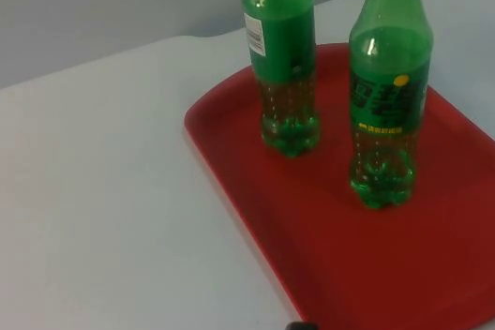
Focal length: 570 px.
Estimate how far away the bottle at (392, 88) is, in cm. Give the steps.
Physical size ~ 5.7 cm
Endpoints: (351, 88), (426, 88)
Apparent size = 426 - 351 = 75 px
Depth = focal length * physical size / apparent size = 570 * 5.7 / 75 = 43.3 cm
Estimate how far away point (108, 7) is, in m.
0.69
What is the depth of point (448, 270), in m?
0.49
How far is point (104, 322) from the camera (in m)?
0.47
